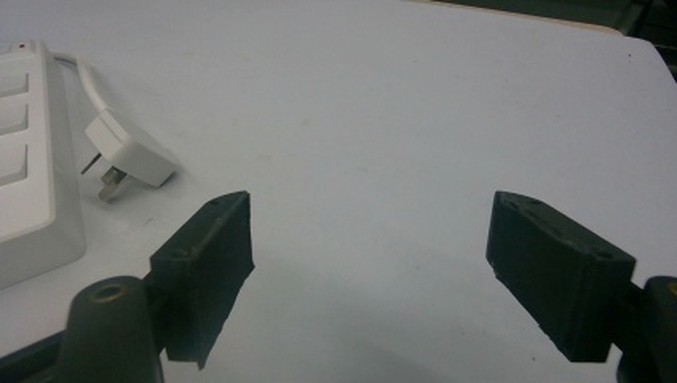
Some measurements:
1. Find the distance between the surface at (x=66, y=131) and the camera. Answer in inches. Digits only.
8.3
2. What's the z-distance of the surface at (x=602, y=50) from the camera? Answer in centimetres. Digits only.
35.2
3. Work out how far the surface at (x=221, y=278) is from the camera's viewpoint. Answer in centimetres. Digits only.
7.8
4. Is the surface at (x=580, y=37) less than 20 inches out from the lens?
Yes
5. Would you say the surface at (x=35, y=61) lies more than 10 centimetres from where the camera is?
Yes
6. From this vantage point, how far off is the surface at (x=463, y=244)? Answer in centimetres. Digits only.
16.3
